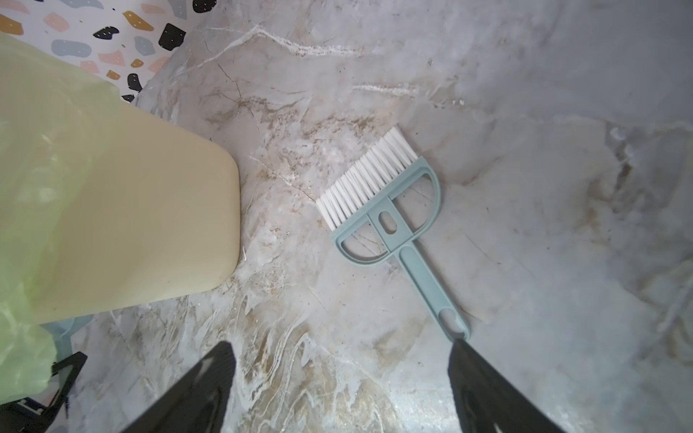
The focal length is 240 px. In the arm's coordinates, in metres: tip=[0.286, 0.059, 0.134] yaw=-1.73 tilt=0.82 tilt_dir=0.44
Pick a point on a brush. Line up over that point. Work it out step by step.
Brush: at (352, 205)
Spot straight below the gripper: (415, 305)
Gap right in the image ≈ -0.054 m
Gap up in the image ≈ 0.084 m
Image right, in the arm's axes = (cos(yaw), sin(yaw)) = (cos(-1.73), sin(-1.73)) = (-0.159, -0.987)
Image up, in the arm's axes = (-sin(yaw), cos(yaw)) = (0.987, -0.159)
Move = gap right × image right + gap up × image up = -0.054 × (-0.159, -0.987) + 0.084 × (0.987, -0.159) = (0.091, 0.040) m
New position = tip + move = (0.286, 0.059) + (0.091, 0.040) = (0.377, 0.099) m
Length of the move = √(0.091² + 0.040²) = 0.099 m
Lined up before moving (within 0.02 m)? 0.099 ≥ 0.02, so no
